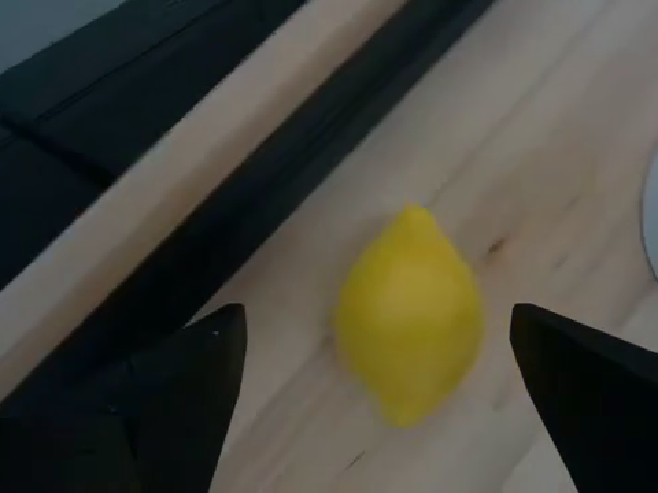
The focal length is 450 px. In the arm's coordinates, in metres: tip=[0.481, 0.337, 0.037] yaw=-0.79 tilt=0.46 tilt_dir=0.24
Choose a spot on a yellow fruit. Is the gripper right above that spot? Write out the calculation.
Yellow fruit: at (410, 322)
Where the gripper would land: (381, 327)
Gap right in the picture ≈ 0.007 m
Gap up in the picture ≈ 0.001 m
Picture right, in the arm's axes = (cos(yaw), sin(yaw)) = (cos(-0.79), sin(-0.79)) = (0.704, -0.710)
Picture up, in the arm's axes = (-sin(yaw), cos(yaw)) = (0.710, 0.704)
Move = gap right × picture right + gap up × picture up = 0.007 × (0.704, -0.710) + 0.001 × (0.710, 0.704) = (0.006, -0.004) m
Goal = tip + move = (0.481, 0.337) + (0.006, -0.004) = (0.487, 0.333) m
Length of the move = √(0.006² + (-0.004)²) = 0.007 m
Lined up (within 0.02 m)? 0.007 < 0.02, so yes
